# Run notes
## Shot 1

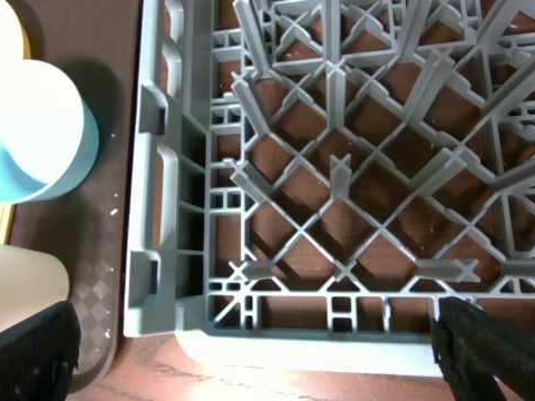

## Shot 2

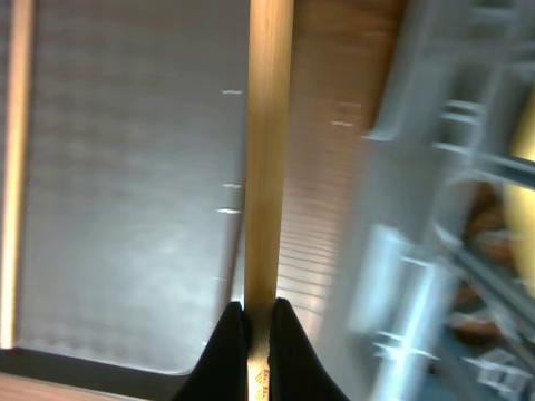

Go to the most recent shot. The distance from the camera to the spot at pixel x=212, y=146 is 211 millimeters.
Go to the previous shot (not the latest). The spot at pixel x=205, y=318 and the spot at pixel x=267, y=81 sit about 189 millimeters from each other.
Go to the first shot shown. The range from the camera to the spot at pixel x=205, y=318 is 257 millimeters.
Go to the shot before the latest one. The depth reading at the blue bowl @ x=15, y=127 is 314 millimeters.
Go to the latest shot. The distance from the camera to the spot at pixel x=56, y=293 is 241 millimeters.
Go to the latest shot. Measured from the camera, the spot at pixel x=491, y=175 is 193 millimeters away.
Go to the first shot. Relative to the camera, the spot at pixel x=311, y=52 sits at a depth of 288 millimeters.
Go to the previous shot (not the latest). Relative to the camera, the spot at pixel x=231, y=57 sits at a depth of 299 millimeters.
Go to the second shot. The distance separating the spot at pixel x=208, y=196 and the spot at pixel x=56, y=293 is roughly 130 millimeters.
